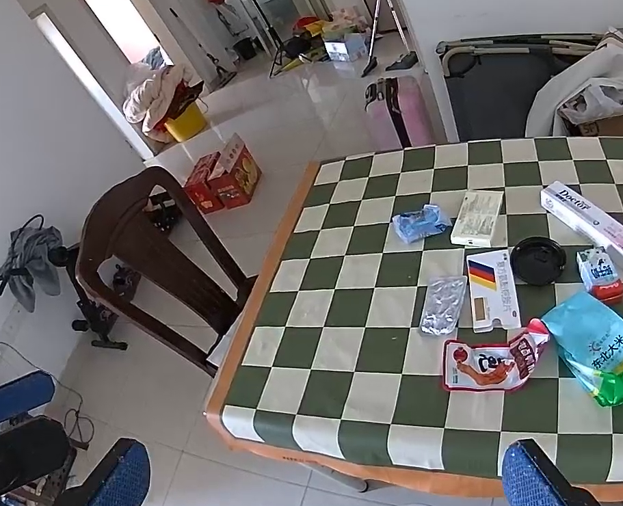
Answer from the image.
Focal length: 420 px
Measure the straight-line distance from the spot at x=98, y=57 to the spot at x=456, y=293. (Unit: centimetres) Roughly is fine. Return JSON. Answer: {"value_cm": 415}
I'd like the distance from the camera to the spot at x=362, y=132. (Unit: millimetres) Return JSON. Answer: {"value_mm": 2582}
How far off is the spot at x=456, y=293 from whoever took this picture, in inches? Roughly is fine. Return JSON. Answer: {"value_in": 25}
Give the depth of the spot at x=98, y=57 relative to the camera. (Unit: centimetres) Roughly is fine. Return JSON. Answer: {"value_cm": 343}
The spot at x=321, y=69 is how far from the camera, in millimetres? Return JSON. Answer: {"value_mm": 3746}
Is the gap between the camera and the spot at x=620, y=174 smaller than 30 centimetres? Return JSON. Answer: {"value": false}
